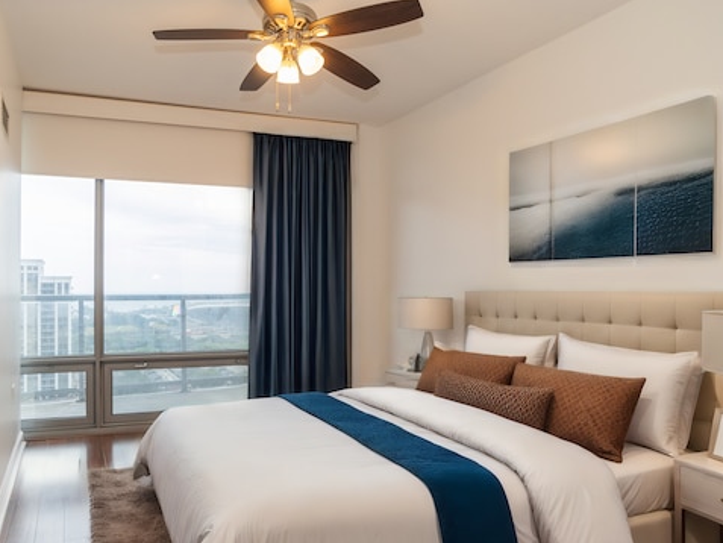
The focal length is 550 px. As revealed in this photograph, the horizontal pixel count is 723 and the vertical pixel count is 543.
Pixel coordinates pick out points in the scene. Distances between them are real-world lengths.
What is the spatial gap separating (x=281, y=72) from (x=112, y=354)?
3.09 meters

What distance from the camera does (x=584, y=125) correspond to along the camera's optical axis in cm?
337

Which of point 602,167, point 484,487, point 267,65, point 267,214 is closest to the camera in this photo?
point 484,487

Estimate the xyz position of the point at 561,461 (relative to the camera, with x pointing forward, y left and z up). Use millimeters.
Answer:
(2182, -761, -731)

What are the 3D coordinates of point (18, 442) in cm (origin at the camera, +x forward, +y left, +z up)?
(381, 250, -125)

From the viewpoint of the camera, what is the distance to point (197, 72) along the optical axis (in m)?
3.90

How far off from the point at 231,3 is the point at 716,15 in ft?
7.76

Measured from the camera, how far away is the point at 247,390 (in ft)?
16.2

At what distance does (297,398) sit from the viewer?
333 centimetres

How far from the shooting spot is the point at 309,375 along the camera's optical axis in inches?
200

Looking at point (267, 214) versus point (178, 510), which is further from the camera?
point (267, 214)

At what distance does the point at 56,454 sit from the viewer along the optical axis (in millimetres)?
3906

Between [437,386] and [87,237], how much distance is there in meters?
3.18

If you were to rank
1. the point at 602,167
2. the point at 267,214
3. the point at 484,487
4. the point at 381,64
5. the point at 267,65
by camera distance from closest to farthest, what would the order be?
1. the point at 484,487
2. the point at 267,65
3. the point at 602,167
4. the point at 381,64
5. the point at 267,214

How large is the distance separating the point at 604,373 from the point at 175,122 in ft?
12.1

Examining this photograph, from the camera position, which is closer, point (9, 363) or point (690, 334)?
point (690, 334)

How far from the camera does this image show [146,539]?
2.60m

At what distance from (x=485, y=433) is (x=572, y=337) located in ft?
3.71

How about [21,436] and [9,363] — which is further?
[21,436]

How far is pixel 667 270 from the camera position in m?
2.93

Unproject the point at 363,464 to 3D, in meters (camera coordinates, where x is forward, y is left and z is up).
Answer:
(2.12, 0.00, -0.74)

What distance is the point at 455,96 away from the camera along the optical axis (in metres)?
4.42

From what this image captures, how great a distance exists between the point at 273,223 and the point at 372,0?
2.33 metres
